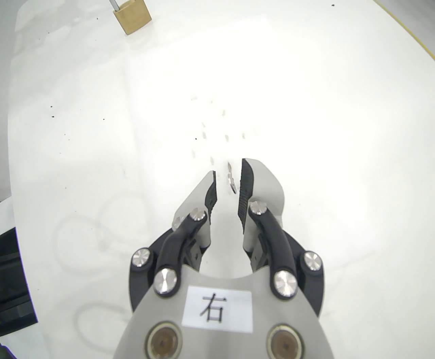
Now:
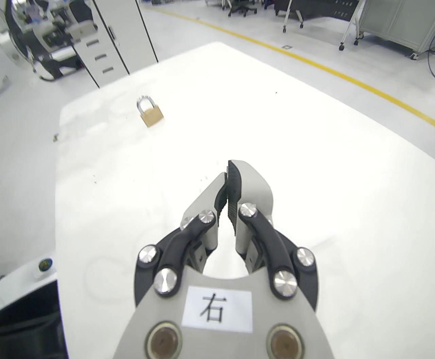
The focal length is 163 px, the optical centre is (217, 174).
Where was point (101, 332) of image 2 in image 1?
[72, 307]
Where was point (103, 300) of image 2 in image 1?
[71, 273]
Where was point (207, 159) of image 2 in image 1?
[214, 99]
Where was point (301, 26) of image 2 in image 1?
out of view
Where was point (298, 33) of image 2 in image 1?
out of view
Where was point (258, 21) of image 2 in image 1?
out of view
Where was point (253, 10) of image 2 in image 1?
out of view
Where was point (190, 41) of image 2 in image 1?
out of view
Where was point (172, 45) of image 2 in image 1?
out of view
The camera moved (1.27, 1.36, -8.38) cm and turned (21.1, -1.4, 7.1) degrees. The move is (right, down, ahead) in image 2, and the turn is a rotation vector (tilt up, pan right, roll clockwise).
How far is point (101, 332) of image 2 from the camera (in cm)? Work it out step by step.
In image 1: (72, 307)
Lens distortion: too large to triangulate
Depth by eye ≈ 17.8 cm
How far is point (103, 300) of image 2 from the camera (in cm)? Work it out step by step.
In image 1: (71, 273)
Lens distortion: too large to triangulate
Depth by eye ≈ 19.8 cm
